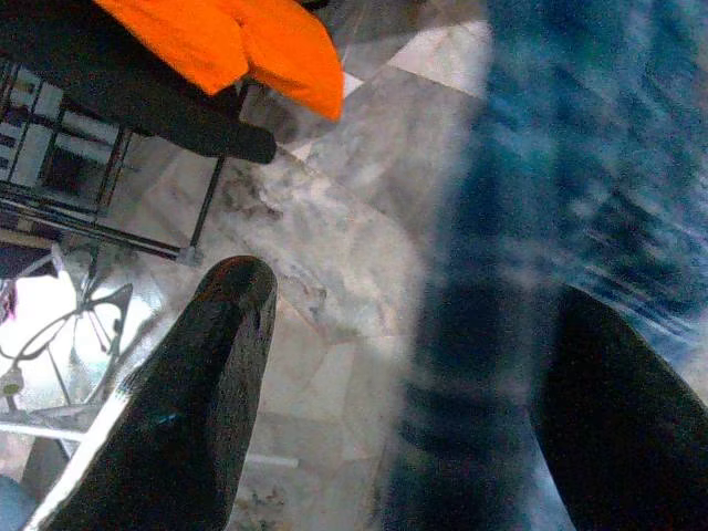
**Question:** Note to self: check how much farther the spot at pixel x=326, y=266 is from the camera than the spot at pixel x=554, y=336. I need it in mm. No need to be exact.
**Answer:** ~962 millimetres

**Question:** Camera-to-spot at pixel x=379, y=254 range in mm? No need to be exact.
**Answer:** ~958 millimetres

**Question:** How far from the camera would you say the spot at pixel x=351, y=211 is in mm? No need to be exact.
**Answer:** ~1029 millimetres

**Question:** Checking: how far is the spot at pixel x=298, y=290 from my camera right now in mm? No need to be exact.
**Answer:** ~1073 millimetres

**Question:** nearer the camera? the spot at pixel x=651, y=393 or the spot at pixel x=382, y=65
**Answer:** The spot at pixel x=651, y=393

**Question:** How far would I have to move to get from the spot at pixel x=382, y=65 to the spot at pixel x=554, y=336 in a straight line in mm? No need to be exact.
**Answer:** ~1111 millimetres

